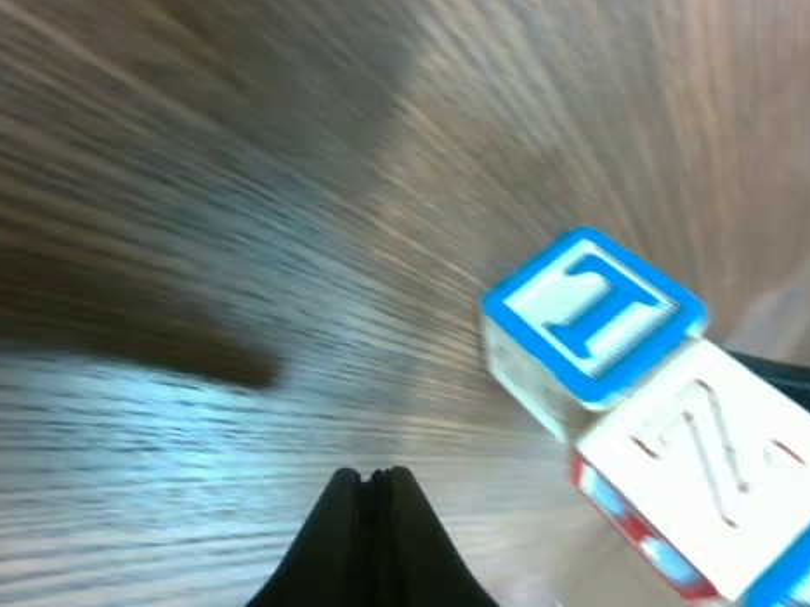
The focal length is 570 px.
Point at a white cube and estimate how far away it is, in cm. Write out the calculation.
Location: (588, 314)
Edge pixels: (532, 259), (634, 384)
Apparent size = sqrt((634 - 532)^2 + (384 - 259)^2) = 161 px
True size ≈ 3.1 cm
Distance = focal length * true size / apparent size = 570 * 3.1 / 161 = 11.0 cm
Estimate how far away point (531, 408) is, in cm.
12.4
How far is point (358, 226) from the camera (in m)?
0.080
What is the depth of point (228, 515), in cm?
10.9
